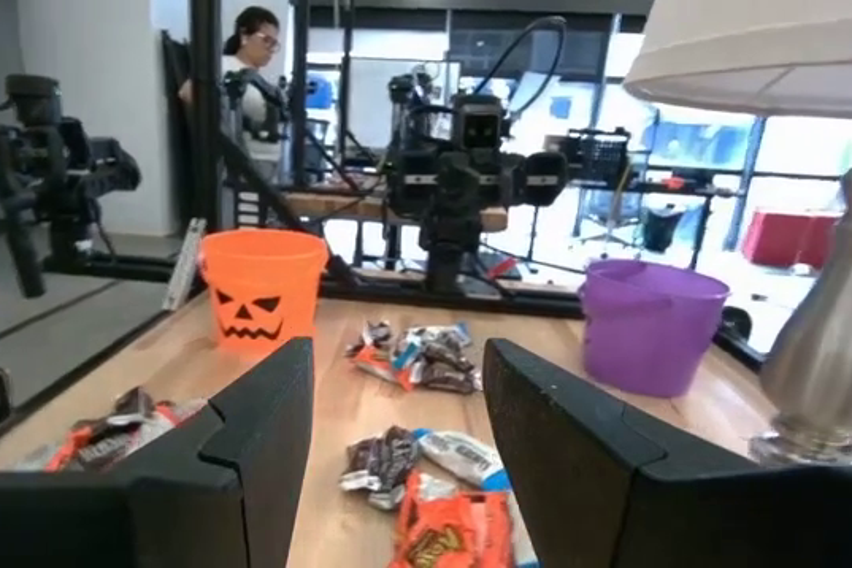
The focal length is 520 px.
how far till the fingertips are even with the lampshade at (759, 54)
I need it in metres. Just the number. 0.119
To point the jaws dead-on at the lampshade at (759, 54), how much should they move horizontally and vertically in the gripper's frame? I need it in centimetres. 14.1 to the right / 6.8 up
